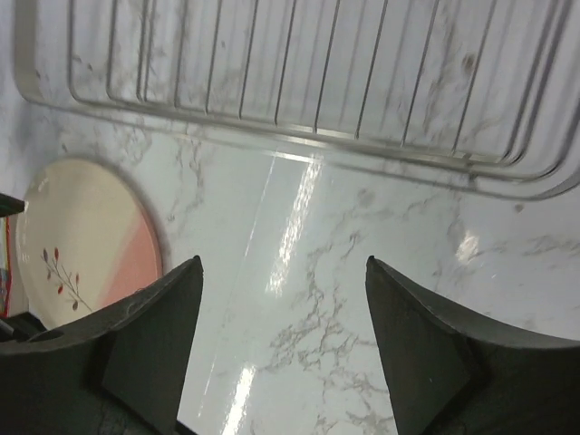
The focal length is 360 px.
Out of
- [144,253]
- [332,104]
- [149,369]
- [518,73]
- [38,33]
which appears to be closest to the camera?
[149,369]

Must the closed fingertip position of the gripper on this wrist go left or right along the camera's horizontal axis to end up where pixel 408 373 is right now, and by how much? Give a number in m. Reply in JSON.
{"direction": "right", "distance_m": 0.036}

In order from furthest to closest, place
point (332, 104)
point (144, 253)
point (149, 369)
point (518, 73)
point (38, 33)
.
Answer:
point (38, 33) > point (144, 253) > point (332, 104) > point (518, 73) > point (149, 369)

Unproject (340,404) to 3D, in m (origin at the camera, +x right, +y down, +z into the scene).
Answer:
(0.042, 0.152, 0.287)

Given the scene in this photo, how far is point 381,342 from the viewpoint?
12.7 centimetres

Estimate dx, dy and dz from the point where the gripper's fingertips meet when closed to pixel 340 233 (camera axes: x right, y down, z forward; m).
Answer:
(0.041, -0.009, 0.121)

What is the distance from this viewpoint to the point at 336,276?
0.28 m

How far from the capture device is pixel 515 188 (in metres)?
0.22

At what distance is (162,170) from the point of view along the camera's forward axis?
329mm

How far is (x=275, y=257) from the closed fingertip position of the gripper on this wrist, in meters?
0.15

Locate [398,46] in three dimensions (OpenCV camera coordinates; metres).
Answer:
(0.075, -0.116, 0.239)

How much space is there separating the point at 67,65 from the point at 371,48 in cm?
31.0

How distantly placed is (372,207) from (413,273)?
0.181ft

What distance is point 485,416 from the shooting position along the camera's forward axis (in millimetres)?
65

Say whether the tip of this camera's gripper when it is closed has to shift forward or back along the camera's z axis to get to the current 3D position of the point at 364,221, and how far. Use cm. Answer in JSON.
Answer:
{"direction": "forward", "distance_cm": 11.3}

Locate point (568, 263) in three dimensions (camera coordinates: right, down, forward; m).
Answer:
(0.173, 0.028, 0.216)

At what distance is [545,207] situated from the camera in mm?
217

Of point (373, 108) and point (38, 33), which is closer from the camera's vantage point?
point (373, 108)

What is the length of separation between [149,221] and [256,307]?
0.13m

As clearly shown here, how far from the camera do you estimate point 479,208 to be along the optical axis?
0.759 ft

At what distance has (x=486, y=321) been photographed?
0.273 feet

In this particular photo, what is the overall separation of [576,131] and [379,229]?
0.427 ft

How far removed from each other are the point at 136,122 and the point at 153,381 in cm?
29.6

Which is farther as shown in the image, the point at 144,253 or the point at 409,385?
the point at 144,253

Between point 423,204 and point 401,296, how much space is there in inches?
6.18

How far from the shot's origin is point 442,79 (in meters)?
0.23

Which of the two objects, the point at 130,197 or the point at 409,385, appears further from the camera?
the point at 130,197
